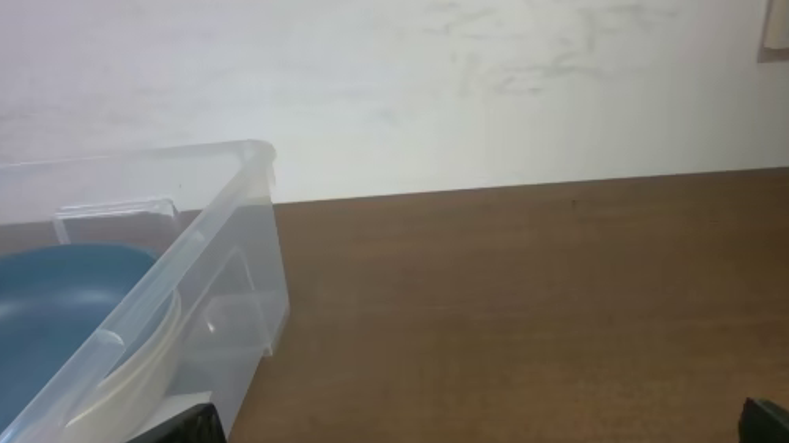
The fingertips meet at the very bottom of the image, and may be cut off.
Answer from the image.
Robot, how far forward along the gripper's axis is the container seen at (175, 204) from your fingertips, in m? Return JSON.
Answer:
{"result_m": 0.302}
Tell me whether the container is left or right of the end effector. Return JSON.
Answer:
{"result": "left"}
